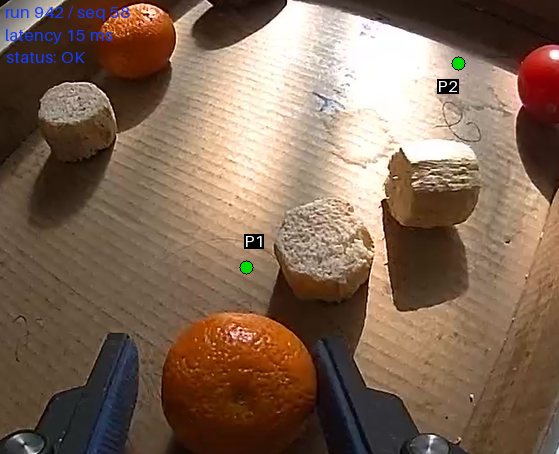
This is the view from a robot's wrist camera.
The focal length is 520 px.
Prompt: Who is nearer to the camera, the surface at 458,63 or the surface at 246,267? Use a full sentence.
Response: Depth-wise, of the surface at 458,63 and the surface at 246,267, the nearer is the surface at 246,267.

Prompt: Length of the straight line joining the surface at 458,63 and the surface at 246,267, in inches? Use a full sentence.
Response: As the crow flies, the surface at 458,63 to the surface at 246,267 is 4.9 inches.

